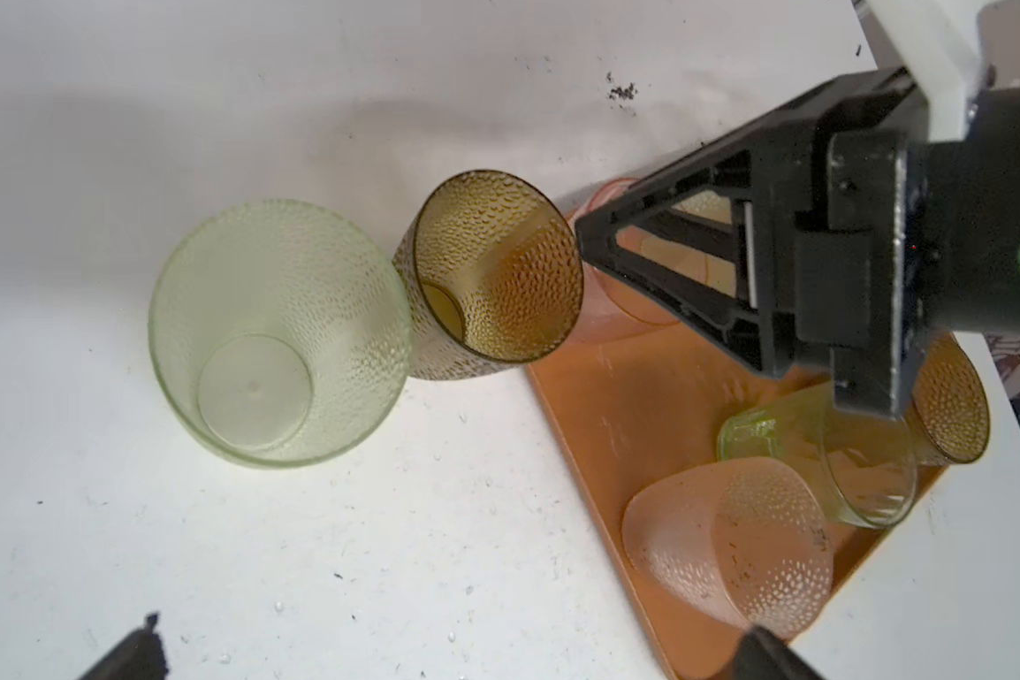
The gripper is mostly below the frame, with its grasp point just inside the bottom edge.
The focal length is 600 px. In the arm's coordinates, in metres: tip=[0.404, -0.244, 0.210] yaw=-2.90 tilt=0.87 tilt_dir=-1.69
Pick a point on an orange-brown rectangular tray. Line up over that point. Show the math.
Orange-brown rectangular tray: at (640, 398)
Where the gripper would land: (269, 583)
Offset right in the image ≈ 0.211 m
Offset up in the image ≈ 0.091 m
Image right, in the arm's axes = (cos(yaw), sin(yaw)) = (cos(-2.90), sin(-2.90)) = (-0.971, -0.239)
Image up, in the arm's axes = (-sin(yaw), cos(yaw)) = (0.239, -0.971)
Move = offset right * image right + offset up * image up = 0.211 * (-0.971, -0.239) + 0.091 * (0.239, -0.971) = (-0.183, -0.139) m
Goal = tip + move = (0.404, -0.244) + (-0.183, -0.139) = (0.221, -0.383) m
Length of the move = sqrt((-0.183)^2 + (-0.139)^2) = 0.230 m
Already lined up (within 0.02 m)? 0.230 >= 0.02, so no
